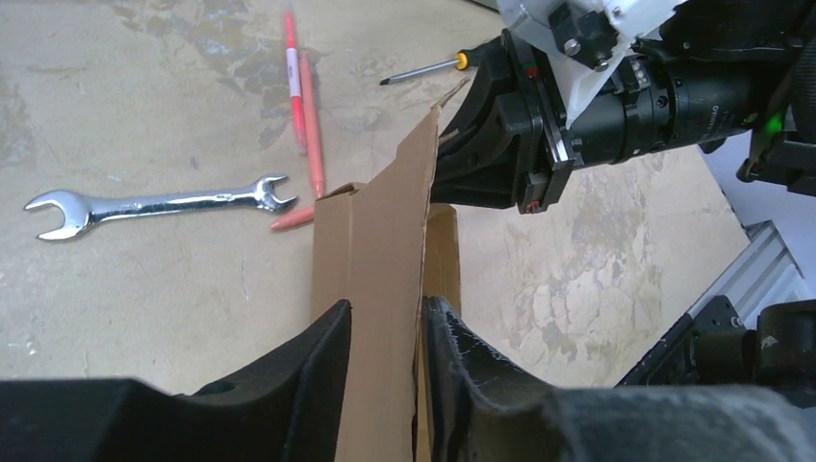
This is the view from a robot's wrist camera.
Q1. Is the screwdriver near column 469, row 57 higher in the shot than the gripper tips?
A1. Yes.

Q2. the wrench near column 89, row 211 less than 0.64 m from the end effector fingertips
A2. Yes.

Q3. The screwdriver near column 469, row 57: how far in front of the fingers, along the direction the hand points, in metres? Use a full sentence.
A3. The axial distance from the jaws to the screwdriver near column 469, row 57 is 0.356 m.

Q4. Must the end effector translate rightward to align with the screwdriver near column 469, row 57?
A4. Yes.

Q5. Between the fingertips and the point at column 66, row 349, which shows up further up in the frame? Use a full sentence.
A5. The fingertips are further up in the frame.

